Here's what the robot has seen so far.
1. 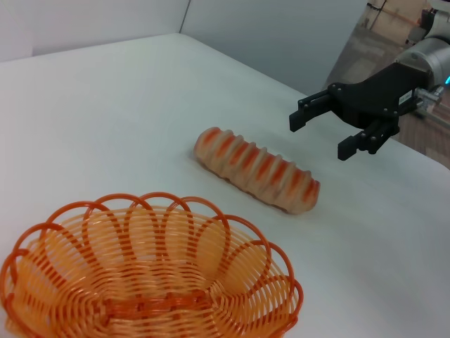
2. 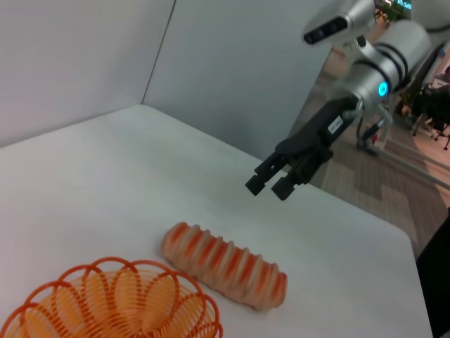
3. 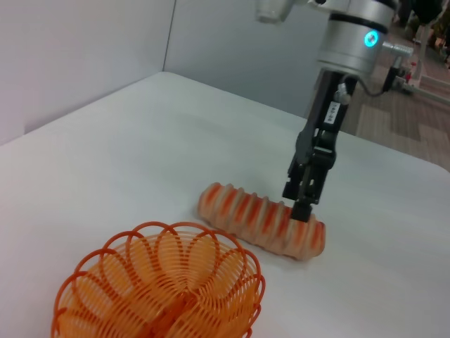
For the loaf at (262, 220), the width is 5.3 cm.
